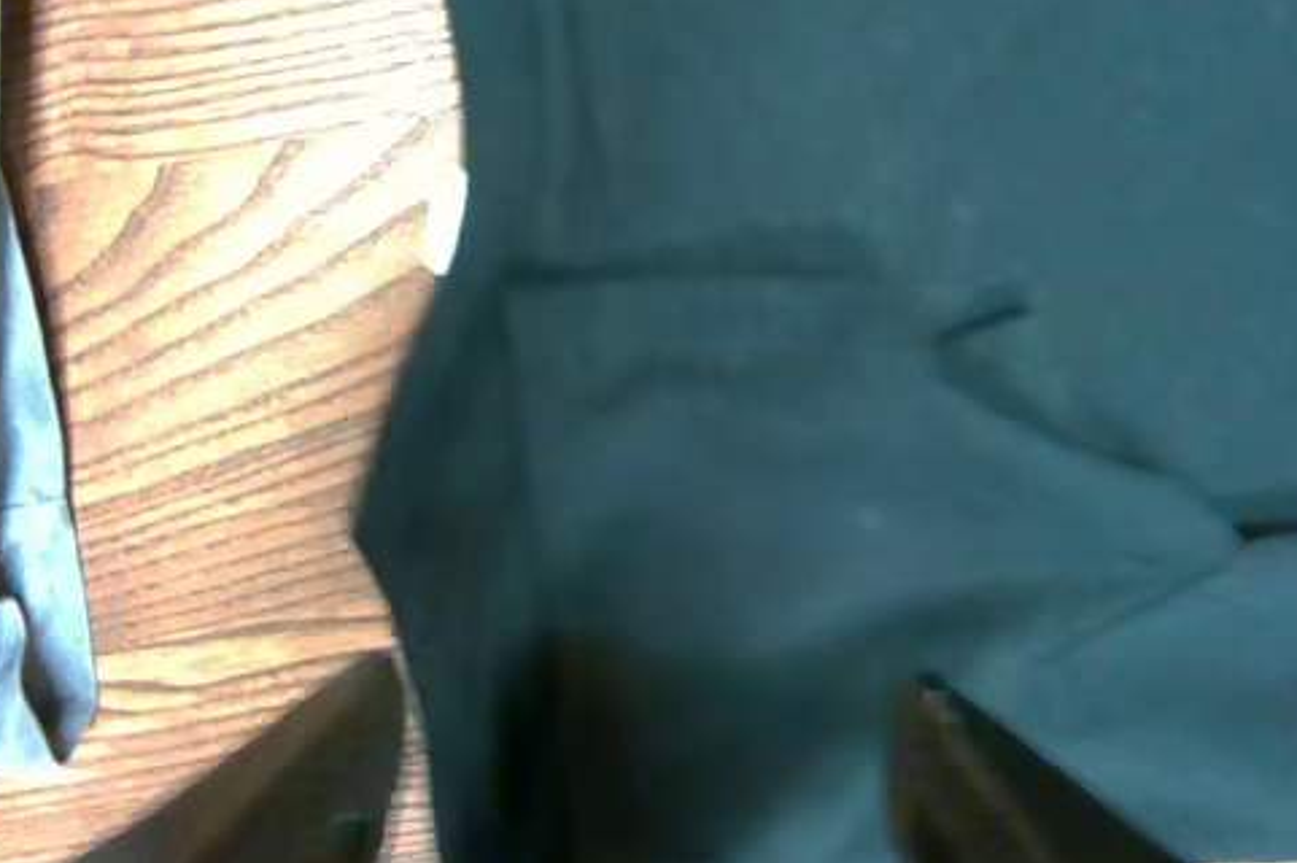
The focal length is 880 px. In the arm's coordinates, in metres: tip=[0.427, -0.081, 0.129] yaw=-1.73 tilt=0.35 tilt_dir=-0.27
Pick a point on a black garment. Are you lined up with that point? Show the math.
Black garment: at (963, 360)
Going straight down, the gripper lands at: (629, 461)
Gap right in the image ≈ 0.087 m
Gap up in the image ≈ 0.027 m
Image right, in the arm's axes = (cos(yaw), sin(yaw)) = (cos(-1.73), sin(-1.73)) = (-0.159, -0.987)
Image up, in the arm's axes = (-sin(yaw), cos(yaw)) = (0.987, -0.159)
Move = gap right · image right + gap up · image up = 0.087 · (-0.159, -0.987) + 0.027 · (0.987, -0.159) = (0.013, -0.090) m
New position = tip + move = (0.427, -0.081) + (0.013, -0.090) = (0.440, -0.171) m
Distance to move = √(0.013² + (-0.090)²) = 0.091 m
Lined up (within 0.02 m)? 0.091 ≥ 0.02, so no
